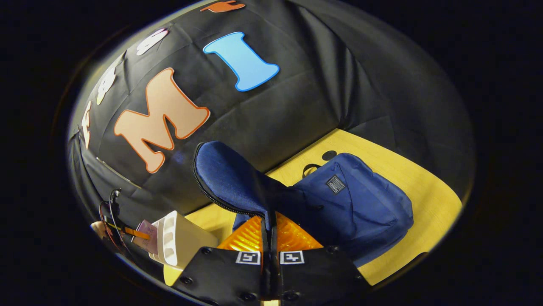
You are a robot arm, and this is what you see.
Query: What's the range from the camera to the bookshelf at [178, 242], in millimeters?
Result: About 222 mm
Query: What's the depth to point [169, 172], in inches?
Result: About 17.6 in
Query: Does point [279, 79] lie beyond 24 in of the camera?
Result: No
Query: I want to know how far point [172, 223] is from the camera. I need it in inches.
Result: About 12.8 in
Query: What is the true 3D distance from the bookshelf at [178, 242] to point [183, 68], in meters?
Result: About 0.614 m
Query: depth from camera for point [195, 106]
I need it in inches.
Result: About 14.9 in
